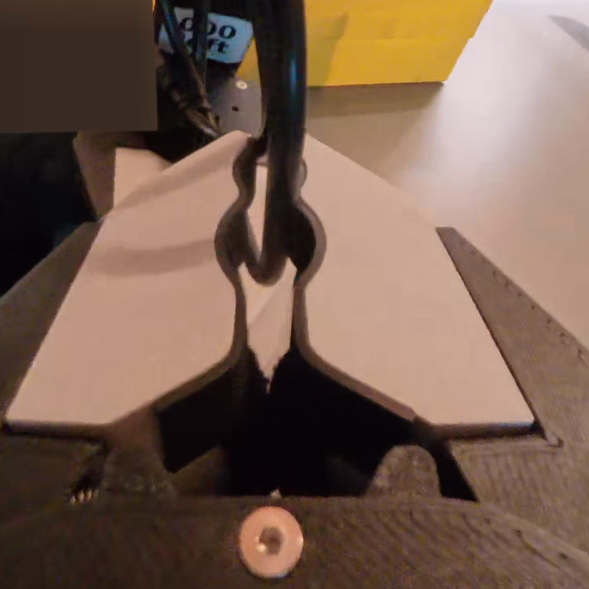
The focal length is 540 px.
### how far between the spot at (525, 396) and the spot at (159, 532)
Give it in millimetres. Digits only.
46

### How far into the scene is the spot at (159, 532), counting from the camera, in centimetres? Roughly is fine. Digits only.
6

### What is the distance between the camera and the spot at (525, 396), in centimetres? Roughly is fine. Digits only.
7

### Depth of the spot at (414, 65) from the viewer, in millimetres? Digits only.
465

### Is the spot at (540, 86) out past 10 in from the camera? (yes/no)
yes

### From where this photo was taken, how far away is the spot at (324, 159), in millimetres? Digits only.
111

